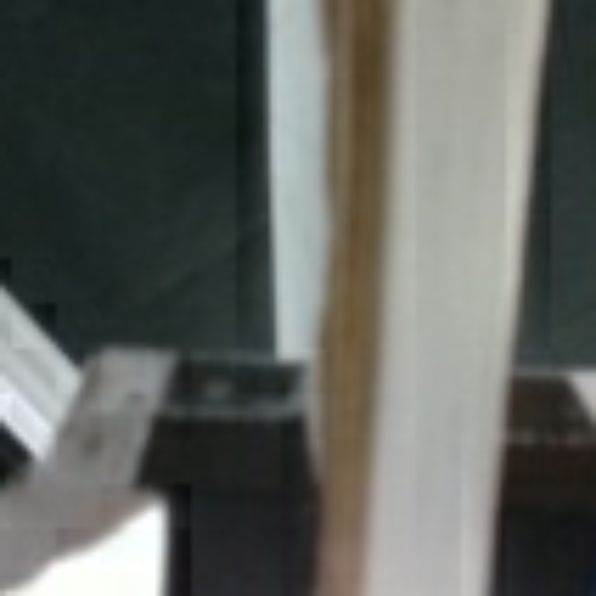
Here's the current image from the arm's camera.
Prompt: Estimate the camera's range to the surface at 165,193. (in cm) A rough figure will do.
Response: 68 cm

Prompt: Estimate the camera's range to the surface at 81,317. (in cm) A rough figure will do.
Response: 76 cm

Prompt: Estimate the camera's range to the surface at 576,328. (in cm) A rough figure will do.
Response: 62 cm

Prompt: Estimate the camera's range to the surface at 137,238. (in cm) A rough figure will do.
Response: 71 cm

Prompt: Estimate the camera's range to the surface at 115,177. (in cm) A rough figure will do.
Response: 69 cm

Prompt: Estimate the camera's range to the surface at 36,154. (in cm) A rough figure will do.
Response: 70 cm

